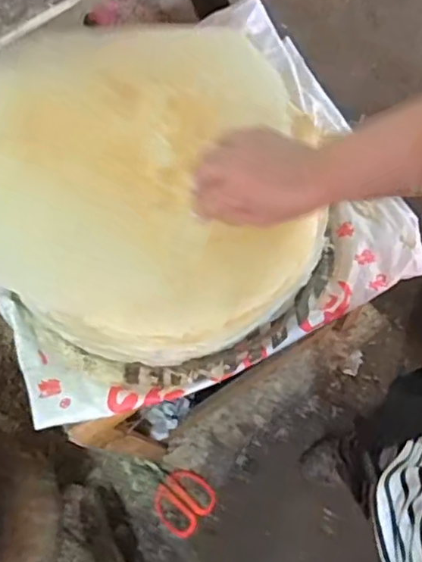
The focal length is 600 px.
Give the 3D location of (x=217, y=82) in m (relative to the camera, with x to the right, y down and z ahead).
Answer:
(0.007, -0.212, 0.633)

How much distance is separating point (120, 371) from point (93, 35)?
38.7 centimetres

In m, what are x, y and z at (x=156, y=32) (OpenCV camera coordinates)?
(-0.062, -0.281, 0.672)

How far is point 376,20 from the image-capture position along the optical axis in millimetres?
1607

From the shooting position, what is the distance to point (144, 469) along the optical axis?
1.120 meters

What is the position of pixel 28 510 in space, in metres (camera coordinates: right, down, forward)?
(-0.239, 0.301, 0.802)

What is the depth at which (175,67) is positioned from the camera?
2.119 feet

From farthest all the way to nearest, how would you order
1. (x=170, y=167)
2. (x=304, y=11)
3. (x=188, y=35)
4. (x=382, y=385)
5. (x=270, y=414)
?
(x=304, y=11) → (x=382, y=385) → (x=270, y=414) → (x=188, y=35) → (x=170, y=167)

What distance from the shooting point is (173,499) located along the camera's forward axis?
111.5 centimetres

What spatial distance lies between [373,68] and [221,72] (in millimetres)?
1090

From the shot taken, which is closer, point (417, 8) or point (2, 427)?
point (2, 427)

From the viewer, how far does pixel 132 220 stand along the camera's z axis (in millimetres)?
589

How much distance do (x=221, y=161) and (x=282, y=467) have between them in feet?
3.002

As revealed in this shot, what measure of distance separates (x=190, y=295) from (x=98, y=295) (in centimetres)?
9.5

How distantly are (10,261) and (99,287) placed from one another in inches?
3.48

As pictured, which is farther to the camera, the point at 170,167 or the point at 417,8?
the point at 417,8

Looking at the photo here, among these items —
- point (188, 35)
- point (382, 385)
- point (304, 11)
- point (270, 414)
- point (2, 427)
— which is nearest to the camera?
point (188, 35)

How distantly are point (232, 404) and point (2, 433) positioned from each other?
0.440 metres

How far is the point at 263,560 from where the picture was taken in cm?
123.3

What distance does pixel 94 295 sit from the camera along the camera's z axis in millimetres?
611

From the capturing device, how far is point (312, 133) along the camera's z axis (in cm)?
67.3

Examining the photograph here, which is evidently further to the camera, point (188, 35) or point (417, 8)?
point (417, 8)

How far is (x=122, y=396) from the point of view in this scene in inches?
26.28
